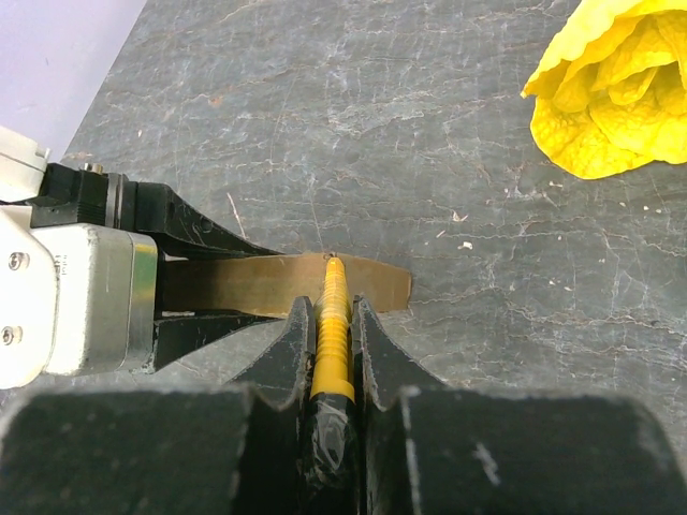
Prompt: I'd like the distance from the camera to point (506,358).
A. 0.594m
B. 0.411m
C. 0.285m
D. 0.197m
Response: C. 0.285m

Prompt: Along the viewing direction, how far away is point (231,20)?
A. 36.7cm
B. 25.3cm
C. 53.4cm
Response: C. 53.4cm

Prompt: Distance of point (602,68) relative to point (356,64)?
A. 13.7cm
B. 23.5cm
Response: B. 23.5cm

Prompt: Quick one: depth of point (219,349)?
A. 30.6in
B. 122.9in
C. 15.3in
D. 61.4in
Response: C. 15.3in

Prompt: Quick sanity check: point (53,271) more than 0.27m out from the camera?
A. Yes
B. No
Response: B. No

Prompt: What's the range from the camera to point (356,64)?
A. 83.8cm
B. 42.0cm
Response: B. 42.0cm

